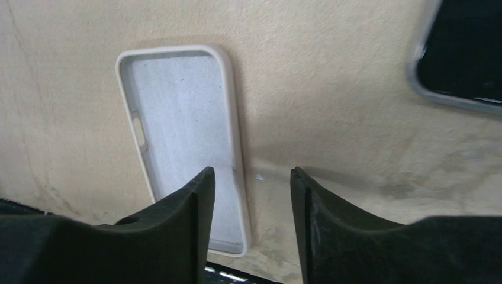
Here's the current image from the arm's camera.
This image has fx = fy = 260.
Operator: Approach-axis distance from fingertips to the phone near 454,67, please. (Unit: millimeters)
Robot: Roughly 6 millimeters
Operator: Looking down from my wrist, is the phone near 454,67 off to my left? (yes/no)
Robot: No
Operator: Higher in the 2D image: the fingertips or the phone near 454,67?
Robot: The phone near 454,67
